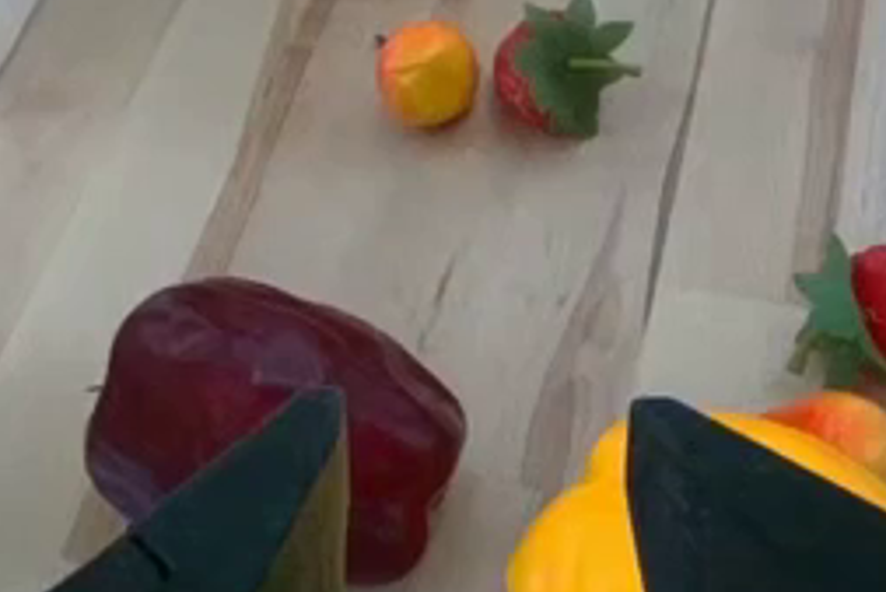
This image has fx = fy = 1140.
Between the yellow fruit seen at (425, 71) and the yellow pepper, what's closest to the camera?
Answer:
the yellow pepper
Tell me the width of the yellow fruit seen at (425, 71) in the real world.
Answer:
1.1 in
